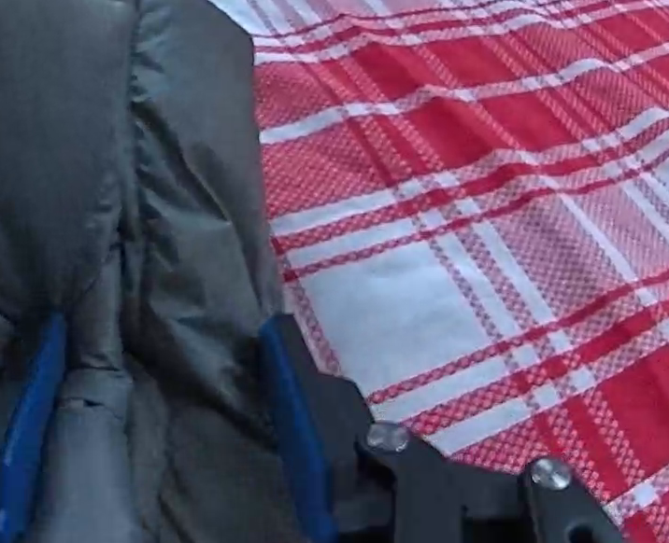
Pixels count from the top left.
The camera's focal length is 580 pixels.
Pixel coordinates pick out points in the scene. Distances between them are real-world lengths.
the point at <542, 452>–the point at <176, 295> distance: 11 centimeters
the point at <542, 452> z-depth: 15 centimeters
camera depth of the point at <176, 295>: 11 centimeters
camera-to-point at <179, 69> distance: 13 centimeters
